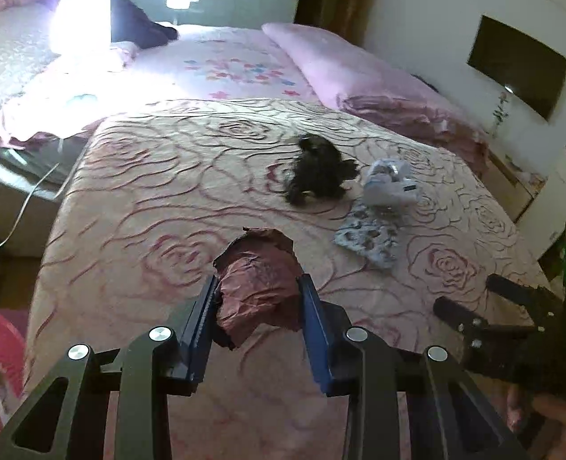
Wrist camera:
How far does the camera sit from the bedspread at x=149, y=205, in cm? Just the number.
19.5
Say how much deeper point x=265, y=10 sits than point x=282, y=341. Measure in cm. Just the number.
246.0
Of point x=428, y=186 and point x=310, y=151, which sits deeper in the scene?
point x=428, y=186
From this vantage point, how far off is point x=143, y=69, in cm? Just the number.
80.3
